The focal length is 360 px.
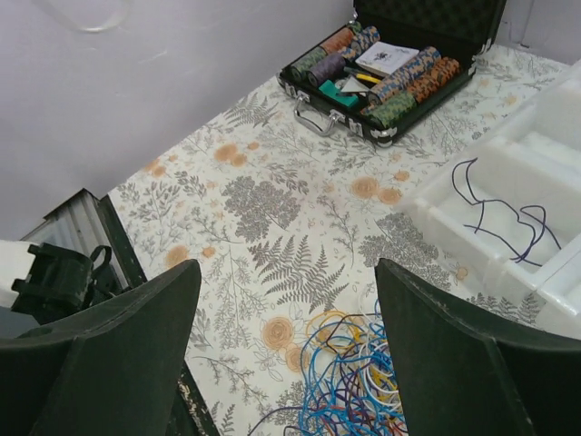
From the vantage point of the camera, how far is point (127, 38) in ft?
2.024

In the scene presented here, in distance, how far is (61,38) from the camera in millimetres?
566

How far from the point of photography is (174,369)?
11.9 centimetres

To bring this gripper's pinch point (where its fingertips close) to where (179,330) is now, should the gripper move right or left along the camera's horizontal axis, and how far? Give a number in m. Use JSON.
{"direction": "left", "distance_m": 0.037}

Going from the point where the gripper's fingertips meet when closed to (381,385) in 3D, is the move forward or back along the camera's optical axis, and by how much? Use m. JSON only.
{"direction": "forward", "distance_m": 0.216}

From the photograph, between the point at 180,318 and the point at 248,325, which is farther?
the point at 248,325

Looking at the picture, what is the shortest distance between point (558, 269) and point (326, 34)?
2.439ft

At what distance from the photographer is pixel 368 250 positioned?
460mm

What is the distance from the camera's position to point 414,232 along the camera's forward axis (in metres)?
0.454

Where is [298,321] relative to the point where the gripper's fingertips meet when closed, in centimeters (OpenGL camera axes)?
(1.0, -10.1, -28.4)

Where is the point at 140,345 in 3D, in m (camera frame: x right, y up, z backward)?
(-0.039, -0.032, -0.092)

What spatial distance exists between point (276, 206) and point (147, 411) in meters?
0.458

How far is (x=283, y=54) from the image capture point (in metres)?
0.813

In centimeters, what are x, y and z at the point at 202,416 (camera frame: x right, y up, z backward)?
(-10.1, -22.3, -40.5)

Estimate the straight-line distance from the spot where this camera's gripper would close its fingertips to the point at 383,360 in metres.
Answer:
0.278

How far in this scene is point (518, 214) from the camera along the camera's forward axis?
16.64 inches

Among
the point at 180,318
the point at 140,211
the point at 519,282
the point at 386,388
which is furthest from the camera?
the point at 140,211

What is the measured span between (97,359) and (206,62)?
0.748 metres

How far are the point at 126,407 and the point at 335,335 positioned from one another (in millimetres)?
347

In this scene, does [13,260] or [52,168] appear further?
[52,168]

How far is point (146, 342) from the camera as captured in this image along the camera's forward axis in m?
0.096

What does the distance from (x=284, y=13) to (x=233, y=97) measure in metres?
0.207

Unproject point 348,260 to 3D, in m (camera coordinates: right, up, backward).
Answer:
(0.074, -0.049, -0.460)

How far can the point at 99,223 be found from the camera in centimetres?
66.2

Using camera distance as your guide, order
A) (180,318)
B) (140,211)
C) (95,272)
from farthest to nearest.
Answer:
(140,211), (95,272), (180,318)

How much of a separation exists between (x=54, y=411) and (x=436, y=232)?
0.396m

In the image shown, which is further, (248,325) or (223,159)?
(223,159)
